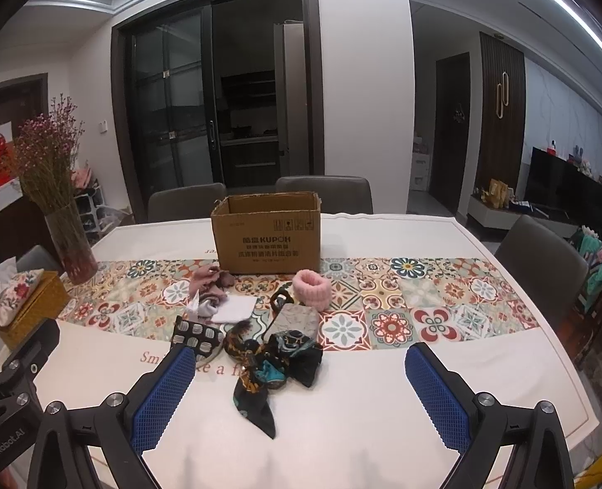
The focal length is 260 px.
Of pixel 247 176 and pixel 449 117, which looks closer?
pixel 449 117

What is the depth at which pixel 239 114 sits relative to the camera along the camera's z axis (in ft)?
11.43

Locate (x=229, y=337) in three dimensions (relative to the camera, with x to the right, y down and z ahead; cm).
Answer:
(-11.8, 15.2, 39.1)

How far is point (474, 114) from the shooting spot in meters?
2.08

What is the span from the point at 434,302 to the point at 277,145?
3350mm

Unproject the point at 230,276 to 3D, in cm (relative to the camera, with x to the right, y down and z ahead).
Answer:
(-15.7, 7.0, 55.6)

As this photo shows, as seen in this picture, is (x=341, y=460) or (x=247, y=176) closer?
(x=341, y=460)

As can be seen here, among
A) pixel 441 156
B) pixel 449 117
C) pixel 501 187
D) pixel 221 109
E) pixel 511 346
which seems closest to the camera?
pixel 511 346

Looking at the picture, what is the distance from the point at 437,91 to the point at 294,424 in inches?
162.27

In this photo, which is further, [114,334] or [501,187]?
[501,187]

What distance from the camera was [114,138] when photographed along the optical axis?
1.50 meters

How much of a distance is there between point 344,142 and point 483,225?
1.71 metres

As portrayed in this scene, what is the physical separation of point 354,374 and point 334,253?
0.36m

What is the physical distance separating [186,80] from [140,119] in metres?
0.50

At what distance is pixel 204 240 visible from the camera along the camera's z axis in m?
0.77

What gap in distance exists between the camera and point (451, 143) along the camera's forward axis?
275.8cm

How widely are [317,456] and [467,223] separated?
294.2 cm

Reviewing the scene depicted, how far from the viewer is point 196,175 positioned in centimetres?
180.2

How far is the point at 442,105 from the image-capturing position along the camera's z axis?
283.7 cm

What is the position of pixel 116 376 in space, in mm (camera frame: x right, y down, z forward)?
(-333, 226, 323)

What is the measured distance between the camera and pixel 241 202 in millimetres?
650

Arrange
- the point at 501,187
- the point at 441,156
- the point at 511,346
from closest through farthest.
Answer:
the point at 511,346
the point at 501,187
the point at 441,156

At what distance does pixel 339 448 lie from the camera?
0.24 metres
